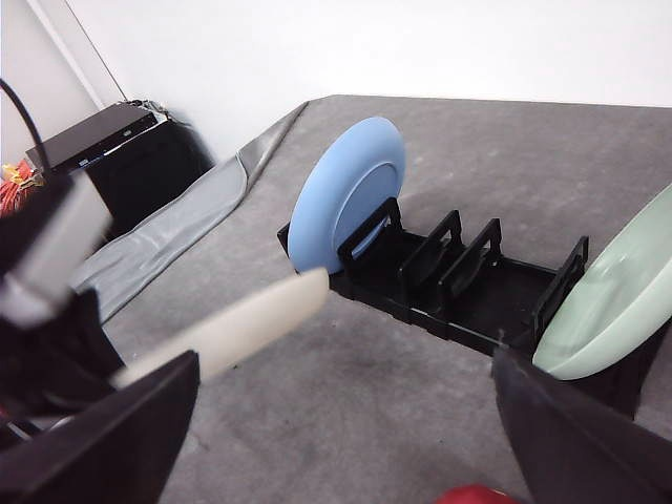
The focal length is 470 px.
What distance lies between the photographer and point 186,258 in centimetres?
76.9

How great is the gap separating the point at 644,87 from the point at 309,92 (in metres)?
0.74

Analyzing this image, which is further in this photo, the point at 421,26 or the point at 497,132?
the point at 421,26

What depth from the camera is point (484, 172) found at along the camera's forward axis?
680mm

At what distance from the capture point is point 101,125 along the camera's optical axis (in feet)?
5.74

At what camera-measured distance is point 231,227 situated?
2.628ft

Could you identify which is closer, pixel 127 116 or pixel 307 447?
pixel 307 447

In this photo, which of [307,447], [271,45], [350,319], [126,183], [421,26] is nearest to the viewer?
[307,447]

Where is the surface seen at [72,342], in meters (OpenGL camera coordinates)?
(-0.176, -0.060, -0.308)

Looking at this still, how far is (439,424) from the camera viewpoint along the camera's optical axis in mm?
414

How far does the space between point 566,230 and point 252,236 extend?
452mm

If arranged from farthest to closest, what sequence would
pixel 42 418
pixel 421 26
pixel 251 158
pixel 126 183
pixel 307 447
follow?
1. pixel 126 183
2. pixel 251 158
3. pixel 421 26
4. pixel 307 447
5. pixel 42 418

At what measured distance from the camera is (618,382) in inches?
13.74

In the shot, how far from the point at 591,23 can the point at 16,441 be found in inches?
31.33

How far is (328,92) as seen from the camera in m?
1.13

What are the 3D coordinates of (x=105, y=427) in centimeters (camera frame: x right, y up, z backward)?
(-4.2, -3.1, -8.4)

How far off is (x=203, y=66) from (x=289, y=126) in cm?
56.7

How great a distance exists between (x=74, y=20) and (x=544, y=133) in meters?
1.90

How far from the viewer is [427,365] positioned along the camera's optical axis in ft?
1.52

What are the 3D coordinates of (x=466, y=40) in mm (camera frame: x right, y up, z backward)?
(204, 354, -802)

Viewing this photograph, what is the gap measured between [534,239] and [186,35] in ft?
4.08

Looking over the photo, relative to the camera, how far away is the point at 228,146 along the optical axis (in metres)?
1.67

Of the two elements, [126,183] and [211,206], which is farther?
[126,183]
